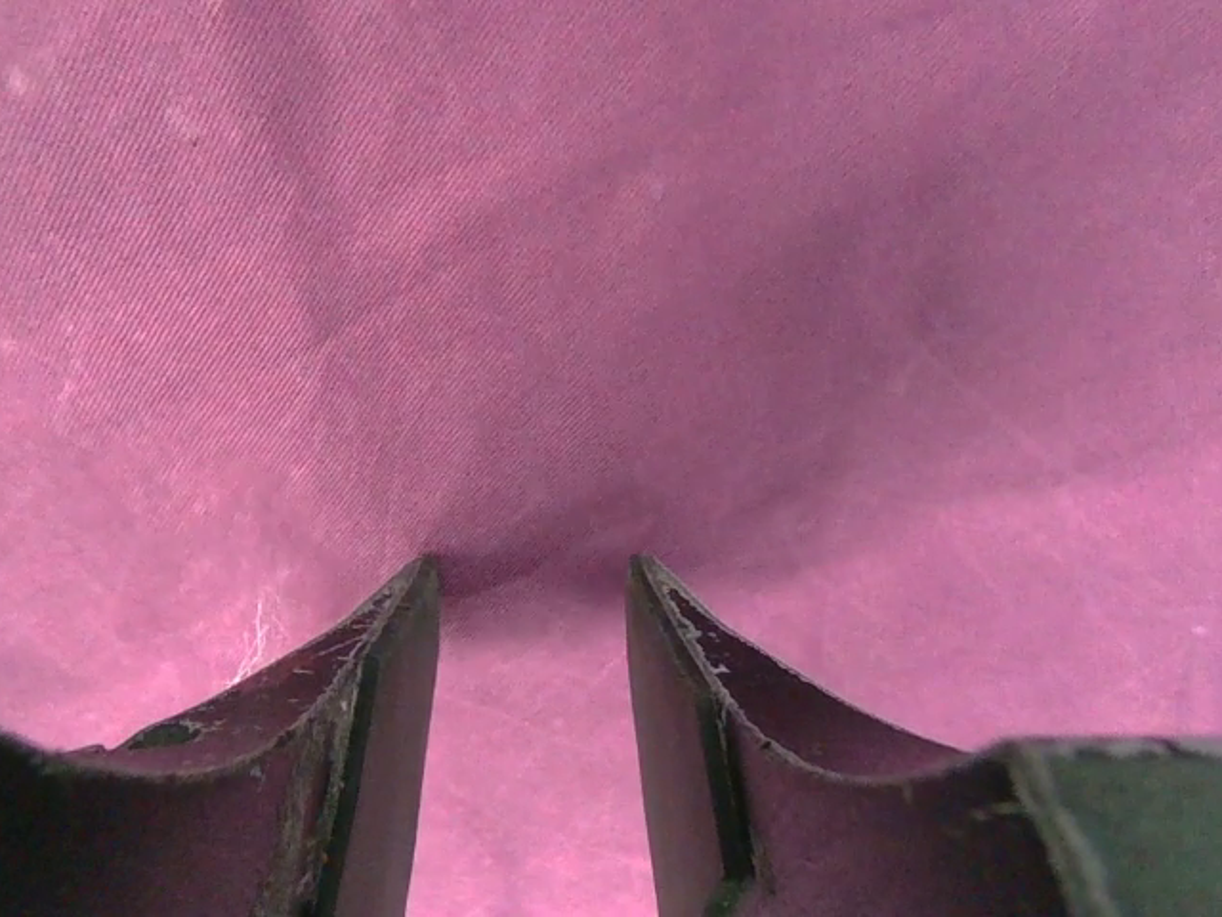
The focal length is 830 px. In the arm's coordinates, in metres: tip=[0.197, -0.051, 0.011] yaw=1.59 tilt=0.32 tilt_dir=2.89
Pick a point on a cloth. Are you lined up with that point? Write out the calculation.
Cloth: pixel (829, 297)
Where the gripper would land: (530, 576)
Offset right in the image ≈ 0.045 m
Offset up in the image ≈ 0.052 m
Image right, in the arm's axes = (cos(yaw), sin(yaw)) = (cos(1.59), sin(1.59)) = (-0.019, 1.000)
Image up, in the arm's axes = (-sin(yaw), cos(yaw)) = (-1.000, -0.019)
Move = offset right × image right + offset up × image up = 0.045 × (-0.019, 1.000) + 0.052 × (-1.000, -0.019) = (-0.053, 0.044) m
Target = tip + move = (0.197, -0.051) + (-0.053, 0.044) = (0.144, -0.007) m
Length of the move = √((-0.053)² + 0.044²) = 0.069 m
Lined up (within 0.02 m)? 0.069 ≥ 0.02, so no
